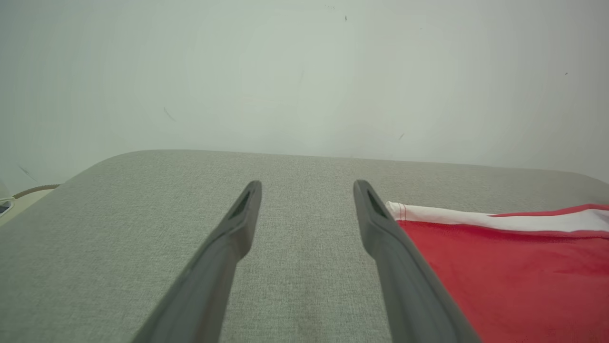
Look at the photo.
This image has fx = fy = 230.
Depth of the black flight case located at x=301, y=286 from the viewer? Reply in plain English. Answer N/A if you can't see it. N/A
